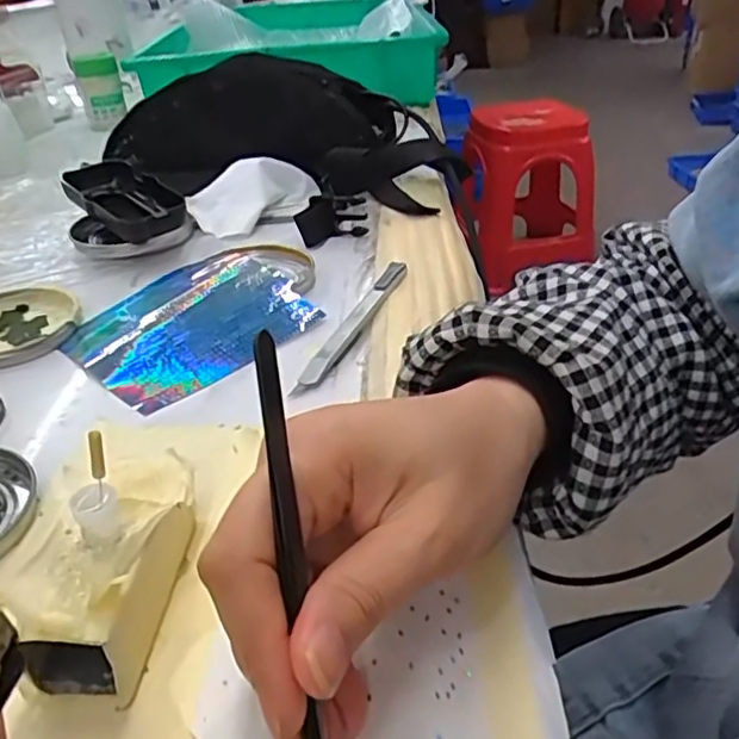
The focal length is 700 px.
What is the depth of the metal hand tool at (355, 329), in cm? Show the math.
Opposite edges: (405, 263), (295, 396)
True size across the view ≈ 9.7 cm
Size in the image = √((405 − 295)² + (396 − 263)²) = 173 px
Distance = focal length × true size ÷ size in the image = 700 × 9.7 ÷ 173 = 39.2 cm
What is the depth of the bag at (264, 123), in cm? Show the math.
Opposite edges: (148, 98), (438, 212)
True size across the view ≈ 28.1 cm
Size in the image = √((438 − 148)² + (212 − 98)²) = 312 px
Distance = focal length × true size ÷ size in the image = 700 × 28.1 ÷ 312 = 63.0 cm
